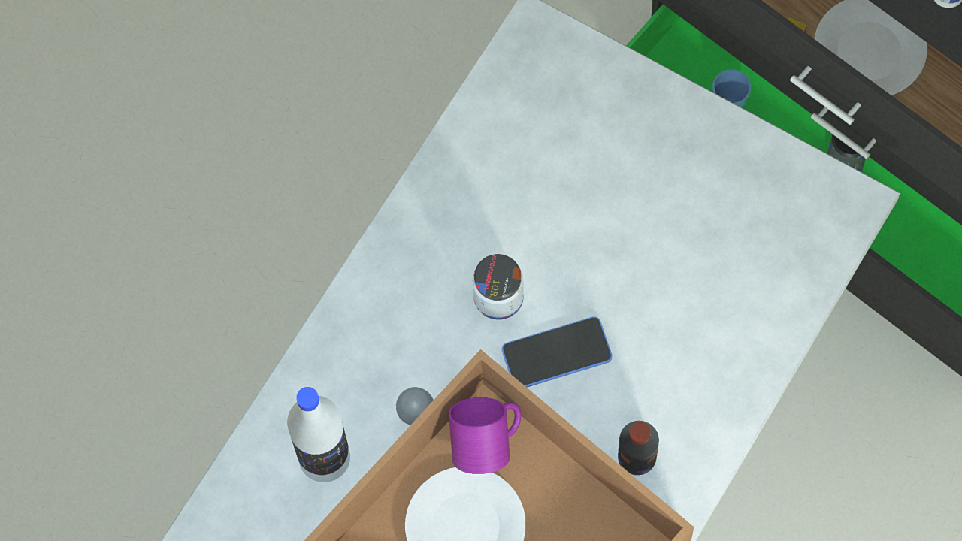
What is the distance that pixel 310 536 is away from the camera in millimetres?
3778

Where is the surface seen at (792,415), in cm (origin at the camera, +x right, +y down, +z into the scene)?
(55.1, 25.6, 475.1)

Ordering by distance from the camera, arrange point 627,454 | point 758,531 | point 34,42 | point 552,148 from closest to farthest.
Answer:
point 627,454 < point 552,148 < point 758,531 < point 34,42

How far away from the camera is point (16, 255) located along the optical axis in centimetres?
488.7

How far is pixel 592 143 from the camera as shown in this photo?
4098 mm

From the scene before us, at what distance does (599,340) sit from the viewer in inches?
156.81

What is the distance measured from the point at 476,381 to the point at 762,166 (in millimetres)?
560

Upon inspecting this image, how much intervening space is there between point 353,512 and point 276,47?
1407mm

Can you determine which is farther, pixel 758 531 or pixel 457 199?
pixel 758 531

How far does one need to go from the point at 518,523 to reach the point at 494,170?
558mm

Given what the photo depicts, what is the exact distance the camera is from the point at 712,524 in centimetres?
468.8

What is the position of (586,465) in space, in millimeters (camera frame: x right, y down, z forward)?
(153, 283, 3898)

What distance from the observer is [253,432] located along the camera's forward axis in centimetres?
395.6

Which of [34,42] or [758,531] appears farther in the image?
[34,42]

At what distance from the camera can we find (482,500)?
3906 millimetres

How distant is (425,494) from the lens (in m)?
3.90

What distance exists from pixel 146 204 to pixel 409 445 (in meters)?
1.23
